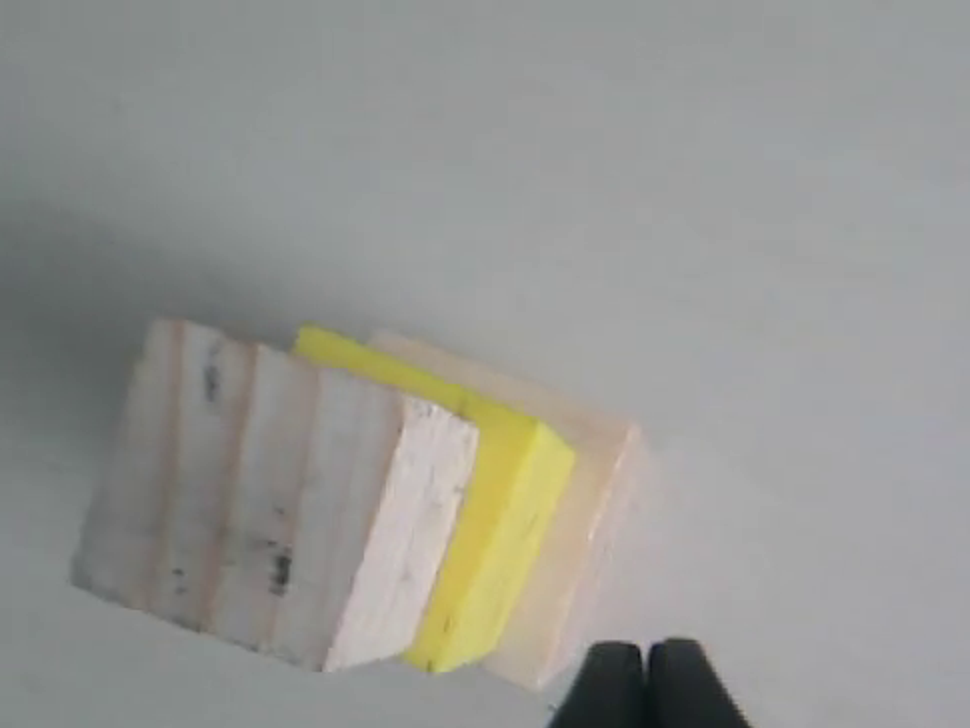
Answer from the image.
how far away is the pale wood cube @ <279, 499> from the camera in this shot
(in centimetres) Answer: 17 centimetres.
I'm curious how wide the pale wood cube @ <279, 499> is. (in centimetres) Answer: 6 centimetres.
